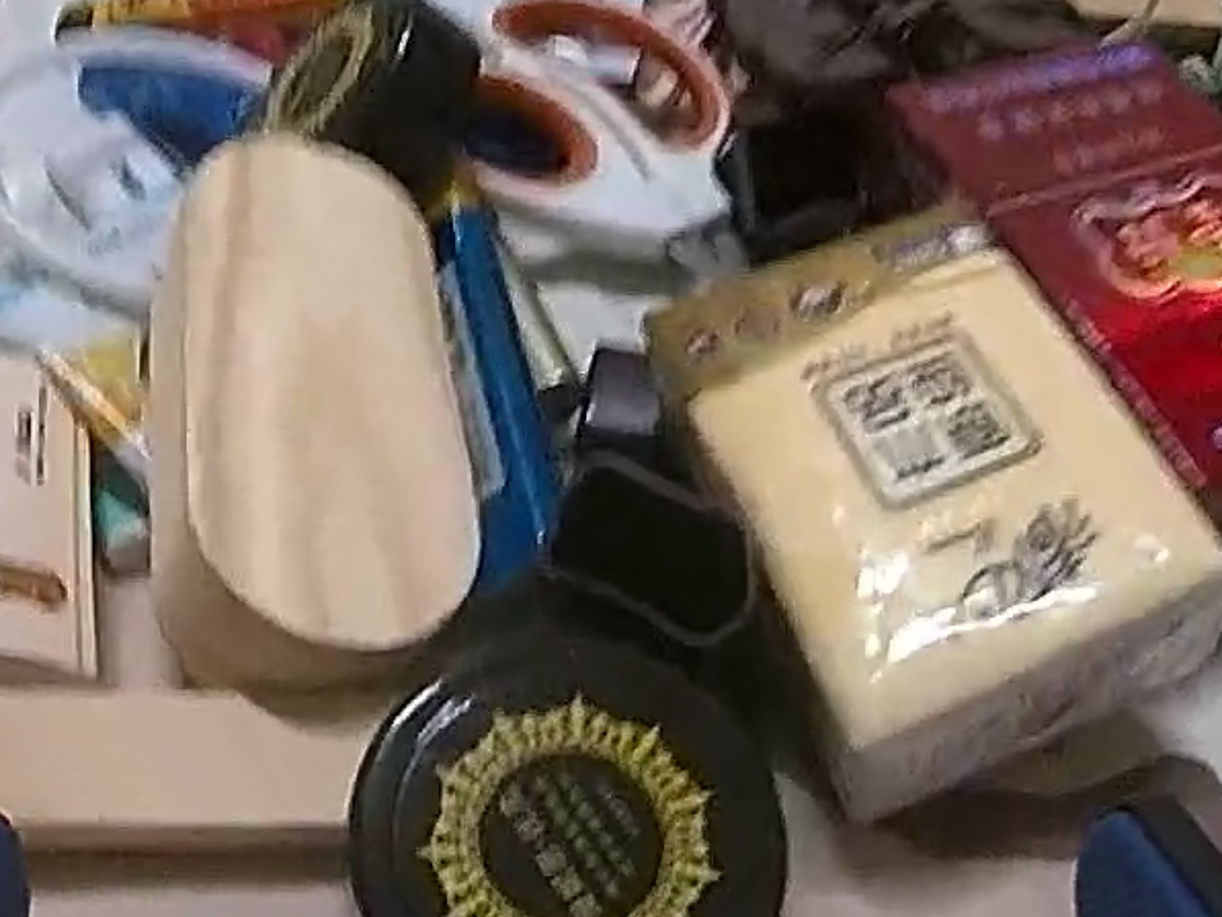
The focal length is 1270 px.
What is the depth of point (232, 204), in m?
0.178
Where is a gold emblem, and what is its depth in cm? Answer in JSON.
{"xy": [566, 850], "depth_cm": 13.0}
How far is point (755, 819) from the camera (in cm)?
13.6
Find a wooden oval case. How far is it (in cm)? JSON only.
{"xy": [310, 419], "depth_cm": 16.2}
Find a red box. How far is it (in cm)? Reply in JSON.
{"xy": [1171, 255], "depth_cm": 17.0}
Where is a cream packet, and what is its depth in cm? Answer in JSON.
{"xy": [935, 491], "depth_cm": 14.7}
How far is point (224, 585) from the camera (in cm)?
14.5
